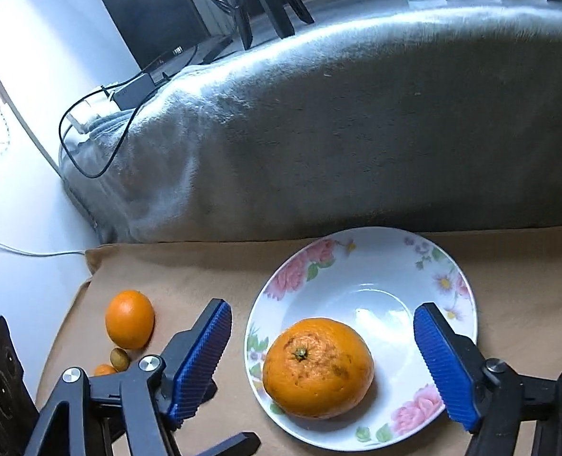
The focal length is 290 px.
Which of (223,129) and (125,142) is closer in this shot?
(223,129)

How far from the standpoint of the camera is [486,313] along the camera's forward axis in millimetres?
173

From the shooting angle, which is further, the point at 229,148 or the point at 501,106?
the point at 229,148

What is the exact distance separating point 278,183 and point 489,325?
0.660ft

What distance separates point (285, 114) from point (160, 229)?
235 mm

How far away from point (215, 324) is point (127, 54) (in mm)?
708

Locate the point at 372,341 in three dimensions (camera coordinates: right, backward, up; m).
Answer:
(0.068, -0.204, -0.087)

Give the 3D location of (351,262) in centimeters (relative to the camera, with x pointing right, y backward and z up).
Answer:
(6.1, -24.7, -3.0)

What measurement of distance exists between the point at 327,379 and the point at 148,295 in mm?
309

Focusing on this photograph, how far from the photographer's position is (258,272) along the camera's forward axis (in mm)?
310

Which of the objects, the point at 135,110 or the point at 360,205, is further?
the point at 135,110

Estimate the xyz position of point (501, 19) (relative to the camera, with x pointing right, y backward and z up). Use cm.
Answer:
(11.7, -9.6, 11.9)

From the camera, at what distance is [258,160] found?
8.83 inches

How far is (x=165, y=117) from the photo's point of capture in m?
0.24

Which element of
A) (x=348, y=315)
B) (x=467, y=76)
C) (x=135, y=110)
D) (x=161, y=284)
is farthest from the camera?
(x=161, y=284)

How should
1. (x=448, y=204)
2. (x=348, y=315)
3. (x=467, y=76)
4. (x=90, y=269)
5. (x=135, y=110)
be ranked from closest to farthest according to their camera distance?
(x=467, y=76), (x=448, y=204), (x=348, y=315), (x=135, y=110), (x=90, y=269)

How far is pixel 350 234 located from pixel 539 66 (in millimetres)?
200

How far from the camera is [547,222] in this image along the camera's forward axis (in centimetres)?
17.0

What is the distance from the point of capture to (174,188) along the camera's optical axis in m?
0.29

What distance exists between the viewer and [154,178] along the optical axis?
30.1 centimetres

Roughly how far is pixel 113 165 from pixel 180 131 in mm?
135

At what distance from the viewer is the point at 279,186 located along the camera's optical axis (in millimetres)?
239

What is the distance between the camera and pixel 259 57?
183 mm
